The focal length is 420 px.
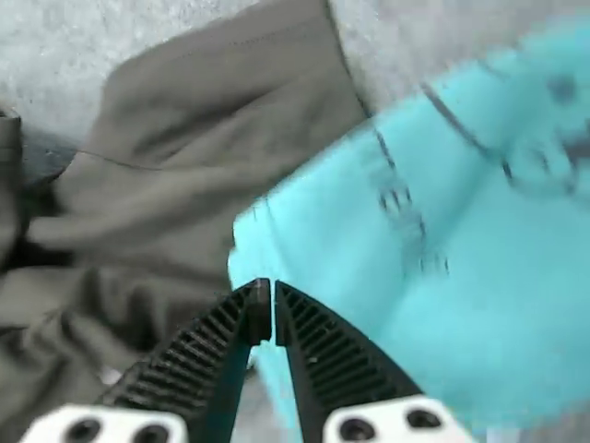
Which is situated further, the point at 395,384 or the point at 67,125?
the point at 67,125

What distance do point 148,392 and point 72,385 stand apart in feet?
0.472

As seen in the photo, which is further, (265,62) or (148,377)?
(265,62)

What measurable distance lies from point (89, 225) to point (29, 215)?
0.032 meters

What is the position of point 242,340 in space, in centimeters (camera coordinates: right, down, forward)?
(-1.1, 3.1, 10.7)

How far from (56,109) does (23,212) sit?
55mm

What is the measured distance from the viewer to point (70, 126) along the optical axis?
0.217m

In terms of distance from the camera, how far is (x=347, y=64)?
19.4 cm

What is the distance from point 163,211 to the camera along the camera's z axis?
20.9 cm

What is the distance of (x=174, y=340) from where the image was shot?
0.096 meters

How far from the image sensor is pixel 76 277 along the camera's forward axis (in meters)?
0.202

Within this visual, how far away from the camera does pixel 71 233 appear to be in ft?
0.710

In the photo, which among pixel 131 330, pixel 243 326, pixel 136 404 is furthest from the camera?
pixel 131 330

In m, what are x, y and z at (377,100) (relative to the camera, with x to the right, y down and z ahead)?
(0.042, -0.053, 0.191)

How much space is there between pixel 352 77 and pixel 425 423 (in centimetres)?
15.6

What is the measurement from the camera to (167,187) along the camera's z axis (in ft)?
0.688

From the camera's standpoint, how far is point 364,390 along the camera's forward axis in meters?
0.081

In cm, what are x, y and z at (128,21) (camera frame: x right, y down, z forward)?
(-7.8, -9.6, 20.8)

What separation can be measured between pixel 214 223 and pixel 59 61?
117mm

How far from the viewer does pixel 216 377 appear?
0.279 ft

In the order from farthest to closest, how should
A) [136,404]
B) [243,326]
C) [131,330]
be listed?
[131,330] → [243,326] → [136,404]

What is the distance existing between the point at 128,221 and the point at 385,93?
0.140 m
